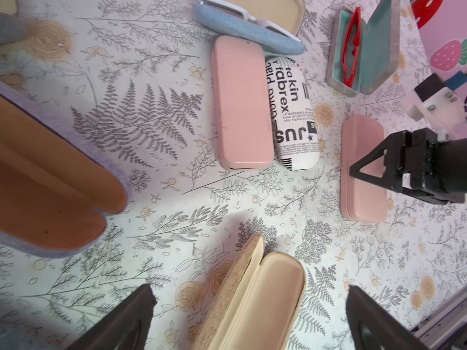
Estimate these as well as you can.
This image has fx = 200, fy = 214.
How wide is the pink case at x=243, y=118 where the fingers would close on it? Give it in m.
0.070 metres.
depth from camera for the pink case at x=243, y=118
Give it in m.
0.245 metres.
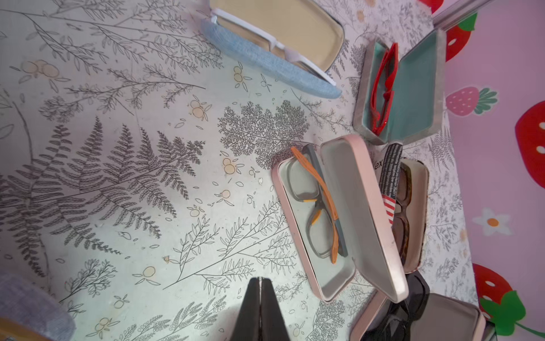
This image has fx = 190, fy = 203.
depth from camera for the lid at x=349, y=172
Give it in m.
0.188 metres.
